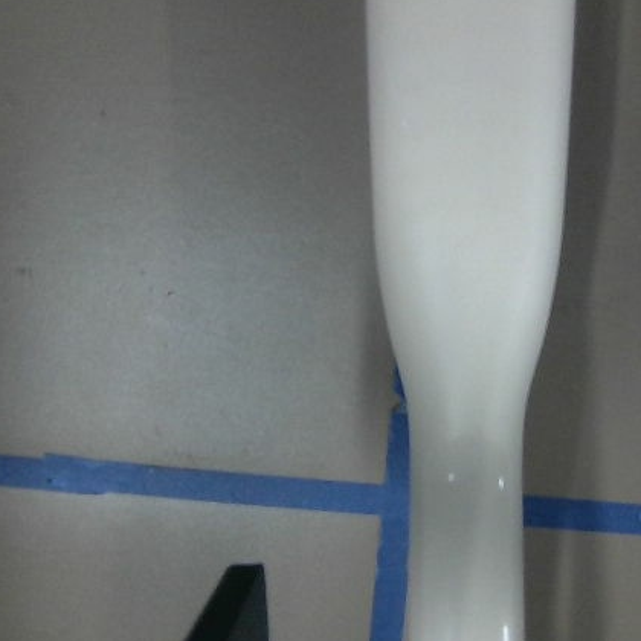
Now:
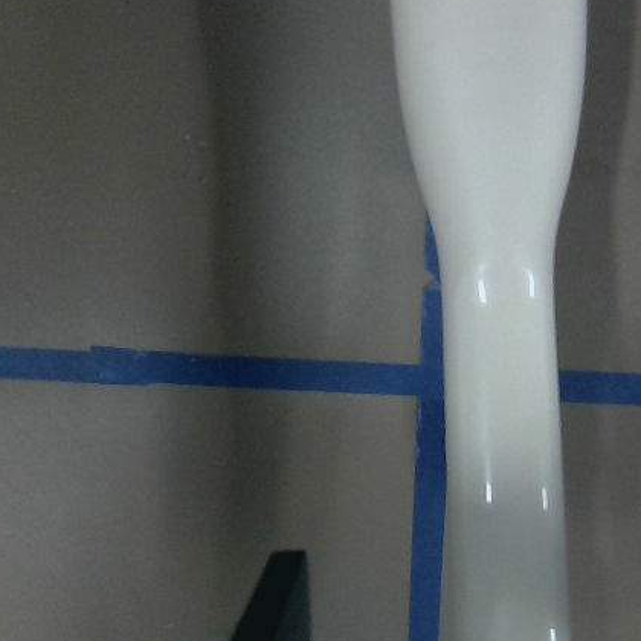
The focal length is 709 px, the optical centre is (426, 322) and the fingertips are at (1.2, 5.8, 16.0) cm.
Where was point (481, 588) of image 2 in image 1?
out of view
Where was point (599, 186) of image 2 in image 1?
[571, 320]
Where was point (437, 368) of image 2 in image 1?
[402, 490]
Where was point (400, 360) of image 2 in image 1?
[364, 480]
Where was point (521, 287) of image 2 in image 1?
[490, 439]
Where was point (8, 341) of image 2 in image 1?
out of view
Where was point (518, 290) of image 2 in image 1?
[487, 442]
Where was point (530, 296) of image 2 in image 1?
[499, 447]
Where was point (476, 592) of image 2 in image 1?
out of view
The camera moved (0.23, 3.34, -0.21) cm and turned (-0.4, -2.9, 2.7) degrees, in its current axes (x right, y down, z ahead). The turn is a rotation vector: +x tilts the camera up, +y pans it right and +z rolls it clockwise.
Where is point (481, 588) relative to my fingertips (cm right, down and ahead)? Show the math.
Match in image 1: out of view, so can't triangulate
Depth by eye ≈ 14.8 cm
Right of the camera = (x - centre x) × depth / focal length = (481 - 426) × 14.8 / 709 = 1.1 cm
Down from the camera = (y - centre y) × depth / focal length = (588 - 322) × 14.8 / 709 = 5.6 cm
From the fingertips = (right, down, depth) - fingertips = (1.1, 5.6, 14.8) - (1.2, 5.8, 16.0) = (-0.1, -0.2, -1.2) cm
Between the fingers? yes
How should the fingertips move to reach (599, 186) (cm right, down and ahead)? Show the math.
Match in image 1: (571, 320)
Lens distortion: small
Corrected for the turn = (571, 320) rotated by (0.4, 2.9, -2.7) degrees = (608, 307)
Disparity in y = 307 - 186 = 121 px
Pixels from centre = 307 - 322 = -15 px
Depth = (focal length × move down - pixels from centre × move ahead) / disparity = (709 × 3.34 - (-15) × (-0.21)) / 121 = (2368.06 - 3.15) / 121 = 2364.91 / 121 = 19.5 cm
Right of the camera = (x - centre x) × depth / focal length = (599 - 426) × 19.5 / 709 = 4.8 cm
Down from the camera = (y - centre y) × depth / focal length = (186 - 322) × 19.5 / 709 = -3.7 cm
From the fingertips = (right, down, depth) - fingertips = (4.8, -3.7, 19.5) - (1.2, 5.8, 16.0) = (3.6, -9.5, 3.5) cm
Between the fingers? no
